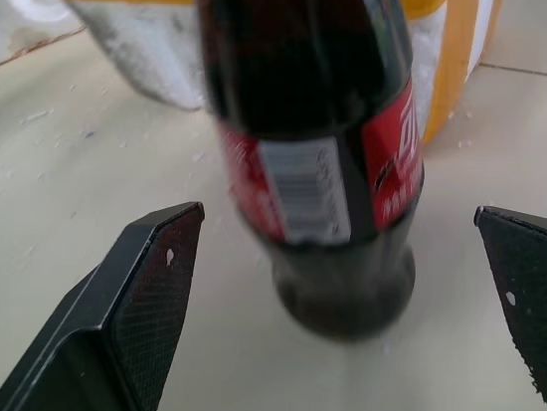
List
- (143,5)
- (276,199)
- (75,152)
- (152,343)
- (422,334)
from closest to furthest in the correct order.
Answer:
(152,343)
(276,199)
(422,334)
(143,5)
(75,152)

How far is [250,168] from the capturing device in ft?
0.29

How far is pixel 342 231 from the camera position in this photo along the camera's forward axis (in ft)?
0.33

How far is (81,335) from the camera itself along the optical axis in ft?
0.19

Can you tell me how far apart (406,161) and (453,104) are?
0.14 metres

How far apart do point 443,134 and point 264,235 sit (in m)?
0.15

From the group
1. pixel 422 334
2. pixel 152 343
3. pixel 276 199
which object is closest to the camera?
pixel 152 343

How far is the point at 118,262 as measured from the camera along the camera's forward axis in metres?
0.07

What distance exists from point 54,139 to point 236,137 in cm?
27.6

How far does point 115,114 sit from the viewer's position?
0.31 m

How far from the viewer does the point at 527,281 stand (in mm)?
79

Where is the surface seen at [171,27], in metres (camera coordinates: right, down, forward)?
(-0.056, -0.098, 0.213)

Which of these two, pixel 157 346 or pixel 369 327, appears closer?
pixel 157 346

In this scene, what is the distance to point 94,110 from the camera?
1.049 ft

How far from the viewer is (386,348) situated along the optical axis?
150mm

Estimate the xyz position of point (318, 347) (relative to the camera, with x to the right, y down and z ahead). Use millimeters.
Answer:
(18, 56, 156)

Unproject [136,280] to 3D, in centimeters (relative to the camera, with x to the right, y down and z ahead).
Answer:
(-2.3, 1.2, 6.6)

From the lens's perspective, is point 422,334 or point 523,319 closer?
point 523,319

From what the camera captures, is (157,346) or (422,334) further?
(422,334)

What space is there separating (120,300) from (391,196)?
0.221ft

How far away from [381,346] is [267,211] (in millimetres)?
86

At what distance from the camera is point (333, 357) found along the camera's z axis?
0.500 ft
